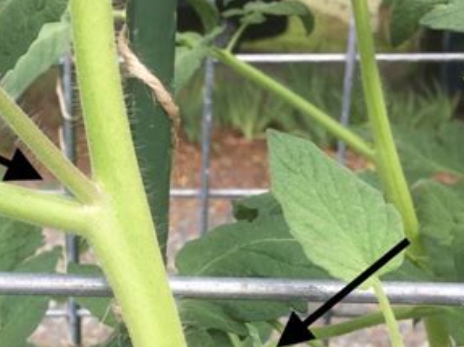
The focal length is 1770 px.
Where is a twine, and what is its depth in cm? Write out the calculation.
Position in the image: (147, 79)
Edge pixels: (117, 36), (180, 125)
Size in the image = √((180 − 117)² + (125 − 36)²) = 109 px
Real size ≈ 3.7 cm
Distance from the camera = focal length × real size / size in the image = 1770 × 3.7 / 109 = 60.1 cm
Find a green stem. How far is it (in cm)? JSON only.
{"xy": [134, 233], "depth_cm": 56.0}
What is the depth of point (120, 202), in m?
0.560
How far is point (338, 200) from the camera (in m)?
0.603
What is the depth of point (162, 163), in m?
0.620
